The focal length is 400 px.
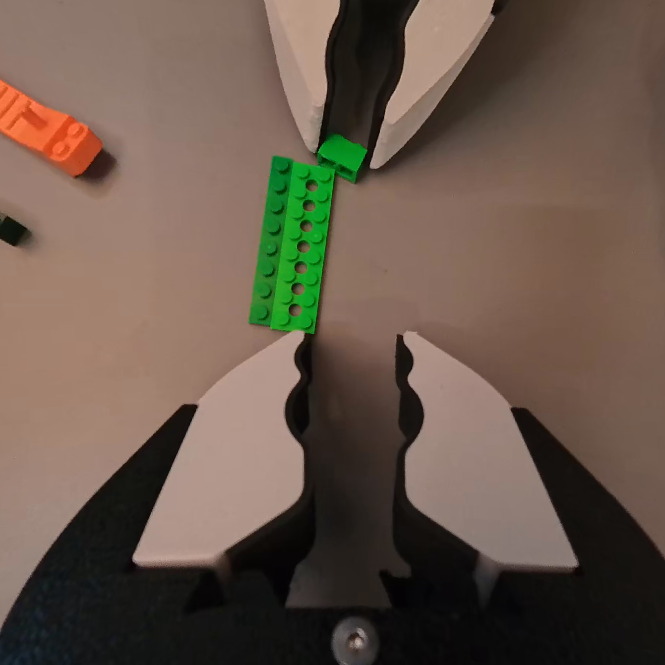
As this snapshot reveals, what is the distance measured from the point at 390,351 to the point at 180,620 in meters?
0.113

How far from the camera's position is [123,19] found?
0.166m

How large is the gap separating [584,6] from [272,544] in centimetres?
24.6

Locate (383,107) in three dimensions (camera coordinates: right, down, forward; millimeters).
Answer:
(17, -73, 138)

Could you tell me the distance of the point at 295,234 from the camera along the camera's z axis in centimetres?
15.1

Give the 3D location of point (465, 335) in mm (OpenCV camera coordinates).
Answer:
(52, 2, 153)

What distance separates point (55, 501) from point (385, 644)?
0.432 ft

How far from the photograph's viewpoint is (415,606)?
0.132m

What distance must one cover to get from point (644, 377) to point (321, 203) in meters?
0.146

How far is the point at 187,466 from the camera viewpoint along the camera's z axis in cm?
7.7

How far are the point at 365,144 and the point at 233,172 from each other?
0.053 meters

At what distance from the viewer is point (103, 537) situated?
6.4cm

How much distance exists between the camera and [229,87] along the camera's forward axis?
6.49 inches

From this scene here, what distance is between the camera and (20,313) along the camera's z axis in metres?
0.143

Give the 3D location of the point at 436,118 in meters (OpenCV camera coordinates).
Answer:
(0.043, -0.086, 0.169)

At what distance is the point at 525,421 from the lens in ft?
0.285

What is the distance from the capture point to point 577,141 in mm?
171
